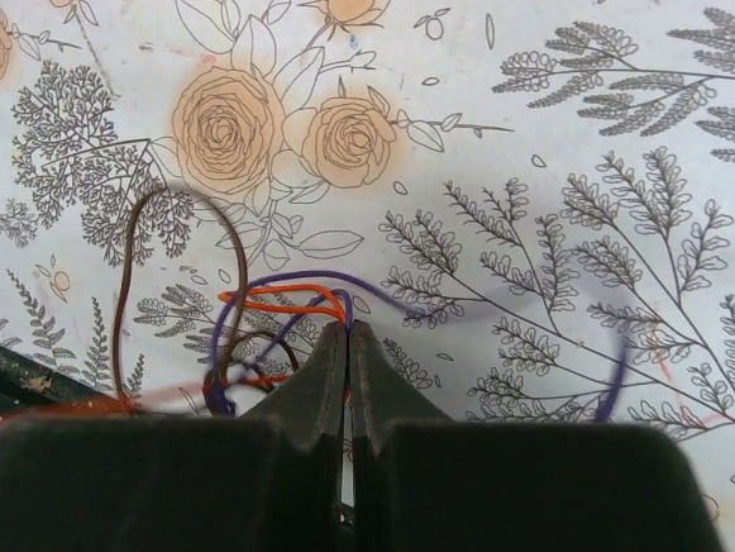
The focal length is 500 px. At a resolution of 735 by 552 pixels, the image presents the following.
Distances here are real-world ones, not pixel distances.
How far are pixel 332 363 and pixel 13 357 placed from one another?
0.18 meters

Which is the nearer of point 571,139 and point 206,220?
point 571,139

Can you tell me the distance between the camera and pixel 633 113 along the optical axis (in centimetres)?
12.2

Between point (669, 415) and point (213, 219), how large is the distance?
5.69 inches

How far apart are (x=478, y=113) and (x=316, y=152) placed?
47 millimetres

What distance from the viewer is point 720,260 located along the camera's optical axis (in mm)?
123

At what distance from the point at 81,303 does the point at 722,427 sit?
0.21m

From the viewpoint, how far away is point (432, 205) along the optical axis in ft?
0.46

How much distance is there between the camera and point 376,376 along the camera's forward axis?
99 mm

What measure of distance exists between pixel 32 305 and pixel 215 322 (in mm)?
84

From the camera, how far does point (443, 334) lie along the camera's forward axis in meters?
0.15

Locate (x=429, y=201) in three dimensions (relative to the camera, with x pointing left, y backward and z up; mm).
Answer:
(-17, -140, 21)

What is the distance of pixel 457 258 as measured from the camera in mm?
141

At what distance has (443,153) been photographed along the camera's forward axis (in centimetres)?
13.7

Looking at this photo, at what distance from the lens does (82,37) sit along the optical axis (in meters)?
0.16

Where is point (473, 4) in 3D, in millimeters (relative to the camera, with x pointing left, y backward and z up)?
(-28, -128, 70)

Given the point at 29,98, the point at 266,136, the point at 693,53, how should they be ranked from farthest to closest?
the point at 29,98, the point at 266,136, the point at 693,53

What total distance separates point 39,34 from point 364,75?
0.12 meters

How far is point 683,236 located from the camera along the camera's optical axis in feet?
0.41

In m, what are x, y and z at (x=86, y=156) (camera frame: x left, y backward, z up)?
(0.099, -0.171, 0.042)

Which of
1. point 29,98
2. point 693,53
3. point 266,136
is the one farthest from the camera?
point 29,98

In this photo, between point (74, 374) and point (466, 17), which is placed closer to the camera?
point (466, 17)

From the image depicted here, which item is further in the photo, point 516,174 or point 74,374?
point 74,374
